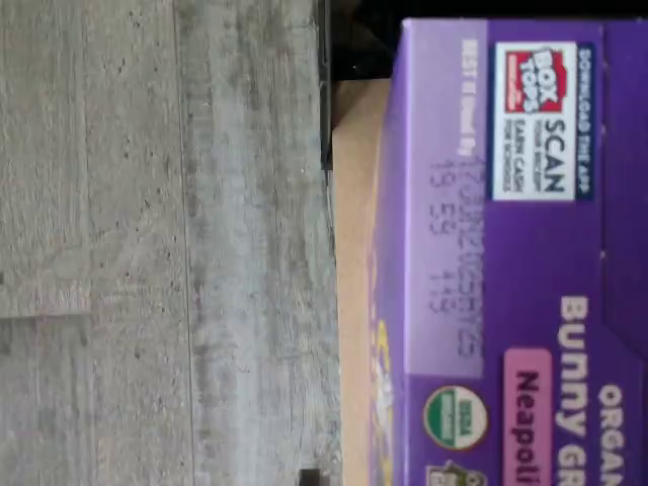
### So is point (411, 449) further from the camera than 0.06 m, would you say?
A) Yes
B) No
A) Yes

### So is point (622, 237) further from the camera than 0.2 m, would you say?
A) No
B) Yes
A) No

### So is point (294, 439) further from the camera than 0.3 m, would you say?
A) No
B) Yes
B) Yes

